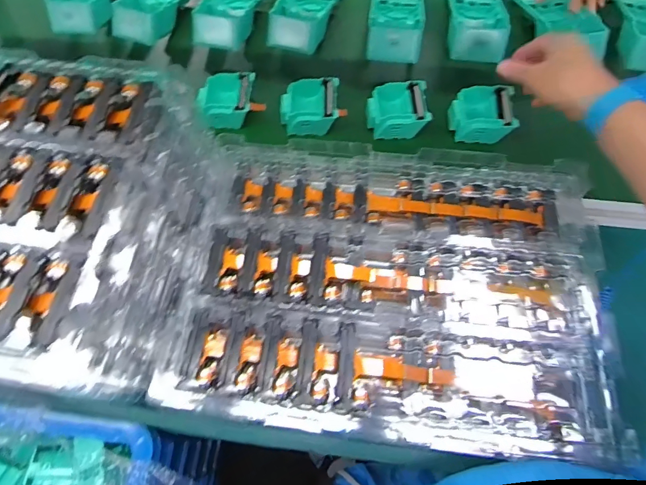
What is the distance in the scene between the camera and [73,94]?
35.9 centimetres

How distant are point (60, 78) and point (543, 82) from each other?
1.534 feet

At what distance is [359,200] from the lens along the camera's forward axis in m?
0.432

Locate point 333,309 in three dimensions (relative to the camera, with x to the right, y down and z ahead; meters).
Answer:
(0.009, 0.061, 0.364)

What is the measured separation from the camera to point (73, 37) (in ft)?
2.285

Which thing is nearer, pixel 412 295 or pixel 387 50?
pixel 412 295

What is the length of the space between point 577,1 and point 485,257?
0.559 metres

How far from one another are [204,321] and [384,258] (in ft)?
0.590

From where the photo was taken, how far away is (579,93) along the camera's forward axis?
0.393 meters

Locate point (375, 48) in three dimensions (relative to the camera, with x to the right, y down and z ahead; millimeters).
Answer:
(83, -308, 640)

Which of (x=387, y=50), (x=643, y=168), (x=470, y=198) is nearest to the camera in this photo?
(x=643, y=168)

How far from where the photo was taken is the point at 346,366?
341 mm

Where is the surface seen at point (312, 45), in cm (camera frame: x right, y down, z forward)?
(-1.8, -31.9, 65.3)

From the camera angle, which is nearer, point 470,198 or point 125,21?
point 470,198

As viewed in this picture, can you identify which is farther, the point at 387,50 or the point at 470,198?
the point at 387,50

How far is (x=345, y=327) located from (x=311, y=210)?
0.429 feet

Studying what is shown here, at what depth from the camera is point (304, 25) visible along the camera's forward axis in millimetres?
632

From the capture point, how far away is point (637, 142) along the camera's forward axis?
360mm

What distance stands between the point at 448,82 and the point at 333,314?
1.501 ft

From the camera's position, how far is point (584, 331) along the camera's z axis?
1.146 feet

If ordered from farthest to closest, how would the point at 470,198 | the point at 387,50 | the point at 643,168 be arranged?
1. the point at 387,50
2. the point at 470,198
3. the point at 643,168

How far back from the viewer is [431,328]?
0.375 meters

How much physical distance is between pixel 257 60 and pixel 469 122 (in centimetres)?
35.9
